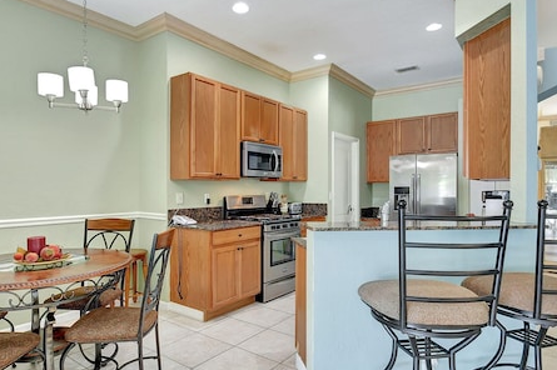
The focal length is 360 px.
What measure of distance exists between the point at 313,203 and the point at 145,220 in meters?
2.49

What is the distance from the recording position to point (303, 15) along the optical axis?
3.68 metres

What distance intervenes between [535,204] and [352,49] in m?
3.07

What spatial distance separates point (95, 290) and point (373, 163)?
507 centimetres

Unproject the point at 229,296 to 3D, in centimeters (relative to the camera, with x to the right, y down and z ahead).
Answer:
(-50, 113, 365)

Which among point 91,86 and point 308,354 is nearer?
point 308,354

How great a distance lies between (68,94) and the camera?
331cm

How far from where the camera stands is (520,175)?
2.22 m

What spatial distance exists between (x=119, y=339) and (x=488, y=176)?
8.36 ft

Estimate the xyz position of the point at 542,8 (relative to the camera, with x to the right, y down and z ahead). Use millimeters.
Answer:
(2545, -1717, 3637)

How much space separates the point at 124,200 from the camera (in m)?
3.82

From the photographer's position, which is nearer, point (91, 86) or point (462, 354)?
point (462, 354)

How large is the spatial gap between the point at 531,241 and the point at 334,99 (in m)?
3.71

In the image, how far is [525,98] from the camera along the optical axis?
218 cm

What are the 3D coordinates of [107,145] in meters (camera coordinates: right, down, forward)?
(-1.78, -0.41, 3.65)

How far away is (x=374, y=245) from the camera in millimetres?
2037

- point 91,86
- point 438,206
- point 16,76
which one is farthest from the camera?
point 438,206

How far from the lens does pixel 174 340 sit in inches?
120

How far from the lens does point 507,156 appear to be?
235cm

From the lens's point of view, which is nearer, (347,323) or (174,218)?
(347,323)

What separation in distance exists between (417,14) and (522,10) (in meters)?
1.65

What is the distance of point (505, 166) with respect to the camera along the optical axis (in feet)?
7.78

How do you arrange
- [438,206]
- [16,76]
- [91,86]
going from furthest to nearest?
[438,206] > [16,76] > [91,86]
